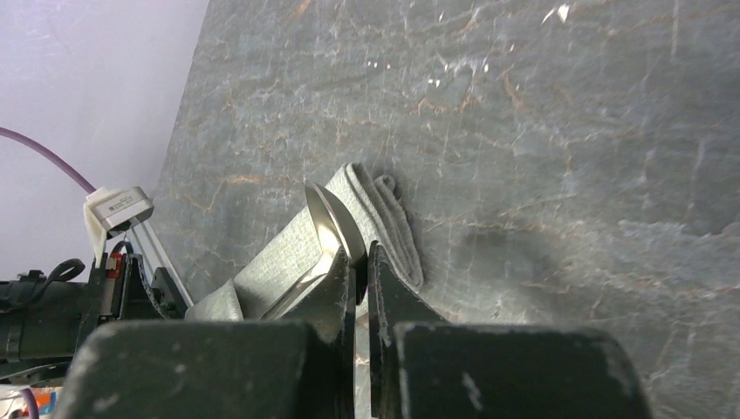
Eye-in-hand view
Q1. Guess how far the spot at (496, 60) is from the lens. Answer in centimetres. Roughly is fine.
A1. 20 centimetres

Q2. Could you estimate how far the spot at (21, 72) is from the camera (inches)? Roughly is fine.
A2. 20 inches

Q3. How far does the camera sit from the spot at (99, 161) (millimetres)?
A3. 591 millimetres

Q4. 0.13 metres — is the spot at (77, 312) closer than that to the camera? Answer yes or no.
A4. no

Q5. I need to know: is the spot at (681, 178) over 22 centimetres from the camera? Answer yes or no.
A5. no

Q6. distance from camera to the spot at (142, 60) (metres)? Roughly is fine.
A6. 0.57 metres

